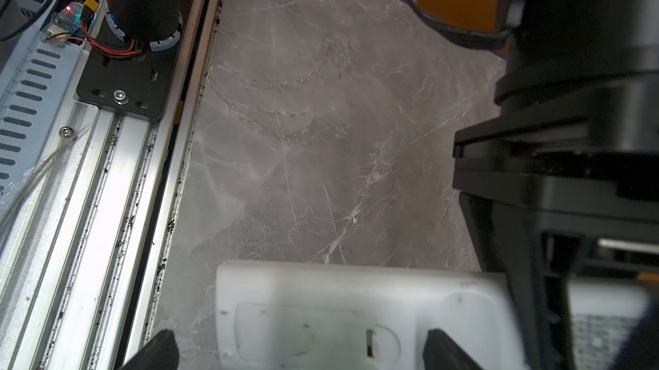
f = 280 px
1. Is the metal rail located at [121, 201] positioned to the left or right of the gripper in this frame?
left
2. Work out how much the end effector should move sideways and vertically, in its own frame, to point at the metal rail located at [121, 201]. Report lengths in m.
left: 0.161; down: 0.040
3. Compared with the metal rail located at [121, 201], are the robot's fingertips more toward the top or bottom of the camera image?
bottom
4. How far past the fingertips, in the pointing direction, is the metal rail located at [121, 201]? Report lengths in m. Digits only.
0.159
